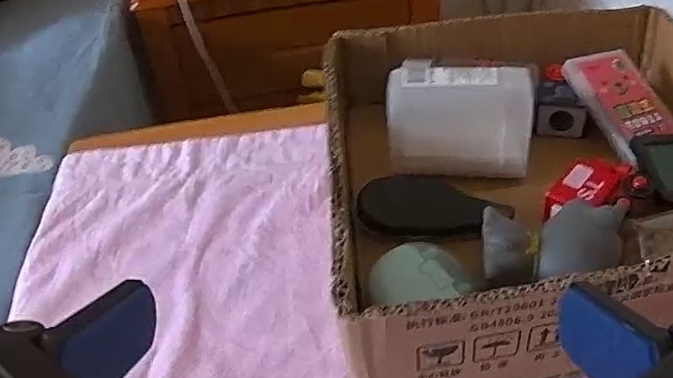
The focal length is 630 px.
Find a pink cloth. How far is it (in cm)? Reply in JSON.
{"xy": [221, 224], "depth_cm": 38.6}
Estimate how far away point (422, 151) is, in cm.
36.5
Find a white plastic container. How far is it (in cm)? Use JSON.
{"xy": [456, 121], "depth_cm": 35.3}
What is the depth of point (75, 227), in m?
0.392
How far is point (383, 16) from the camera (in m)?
0.962
